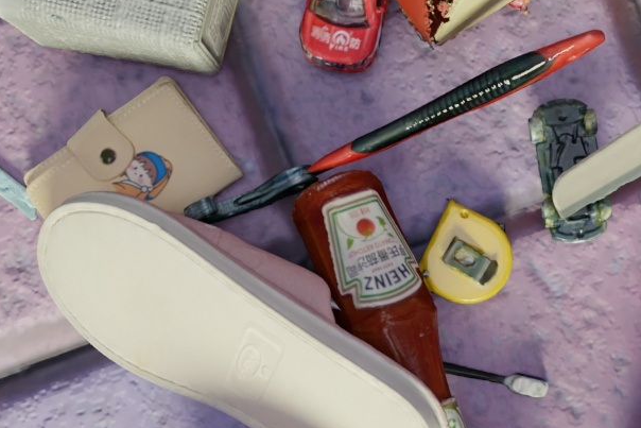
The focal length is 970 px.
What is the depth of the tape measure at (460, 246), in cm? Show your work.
Opposite edges: (490, 219), (450, 301)
Physical span ≈ 5.7 cm
Span in pixels = √((490 − 450)² + (301 − 219)²) = 91 px
Depth = focal length × physical span ÷ span in pixels = 970 × 5.7 ÷ 91 = 60.8 cm
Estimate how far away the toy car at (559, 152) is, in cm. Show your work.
Opposite edges: (559, 99), (581, 241)
Physical span ≈ 9.0 cm
Span in pixels = √((581 − 559)² + (241 − 99)²) = 144 px
Depth = focal length × physical span ÷ span in pixels = 970 × 9.0 ÷ 144 = 60.6 cm
